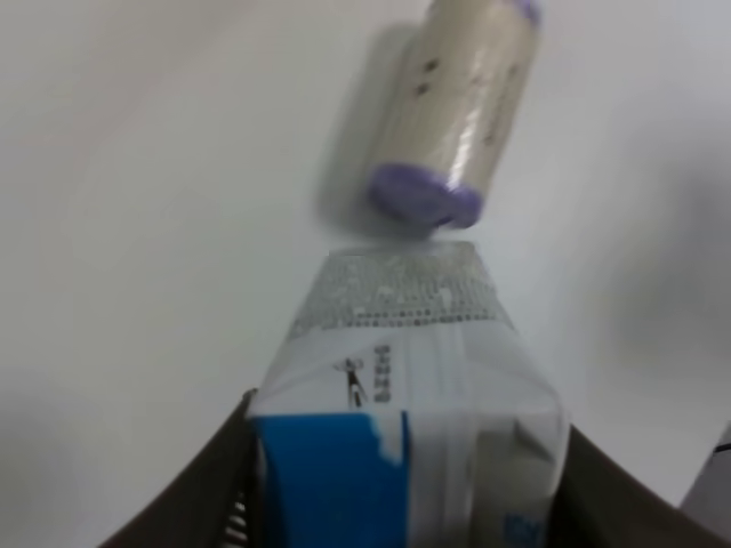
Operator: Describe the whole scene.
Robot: A dark gripper at the bottom of the view holds a white package with a blue patch and some small printing. Beyond it, a cream cylindrical object with purple ends lies on a plain, pale surface. The image is somewhat blurry, and there is a dark area at the lower right edge.
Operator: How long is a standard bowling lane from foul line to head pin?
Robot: It is 60 feet, or about 18.3 metres, from the foul line to the head pin.
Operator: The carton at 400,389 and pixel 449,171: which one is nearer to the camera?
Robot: The carton at 400,389
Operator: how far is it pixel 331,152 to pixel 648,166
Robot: 20.2 cm
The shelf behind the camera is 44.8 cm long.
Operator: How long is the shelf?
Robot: The shelf is 44.8 cm long.
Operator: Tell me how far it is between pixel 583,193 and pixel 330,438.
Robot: 37.5 cm
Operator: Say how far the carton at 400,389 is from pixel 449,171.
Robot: 26.6 cm
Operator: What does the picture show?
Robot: A white and blue package is held in a dark gripper above a pale surface, with a cream cylinder with purple ends lying just beyond it.
